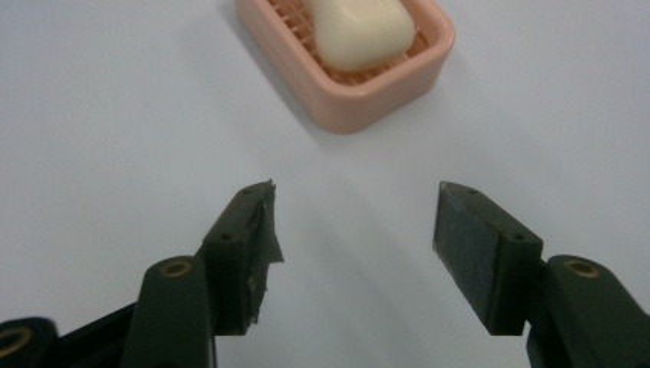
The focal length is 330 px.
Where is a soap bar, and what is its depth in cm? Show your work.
Location: (364, 28)
Opposite edges: (315, 36), (413, 36)
Apparent size = 413 - 315 = 98 px
Physical size ≈ 5.0 cm
Depth = focal length * physical size / apparent size = 330 * 5.0 / 98 = 16.8 cm
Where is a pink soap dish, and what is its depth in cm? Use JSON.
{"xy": [345, 100], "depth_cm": 15.8}
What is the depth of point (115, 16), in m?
0.203
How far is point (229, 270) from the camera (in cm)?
6.9
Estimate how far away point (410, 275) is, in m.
0.165
